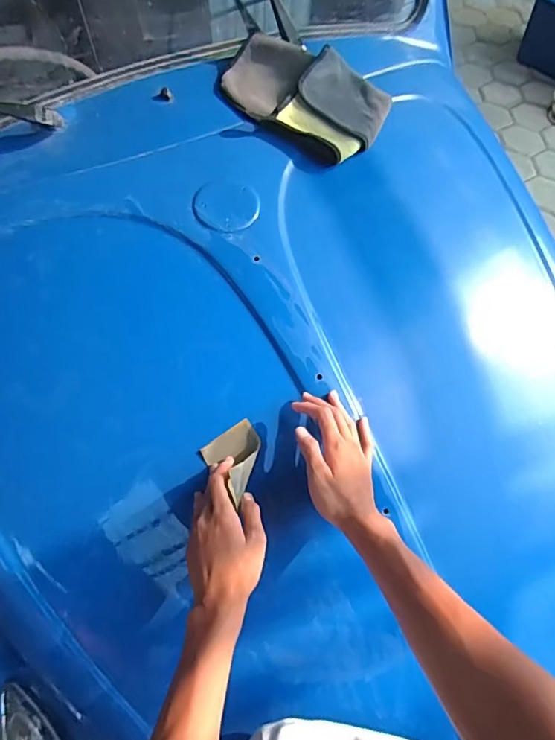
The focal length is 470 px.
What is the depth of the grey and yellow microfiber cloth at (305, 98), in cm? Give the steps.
Endpoints: (237, 55), (379, 133)
Real size ≈ 25.9 cm
Apparent size = sqrt((379 - 237)^2 + (133 - 55)^2) = 162 px
Distance from the camera = focal length * real size / apparent size = 470 * 25.9 / 162 = 75.1 cm
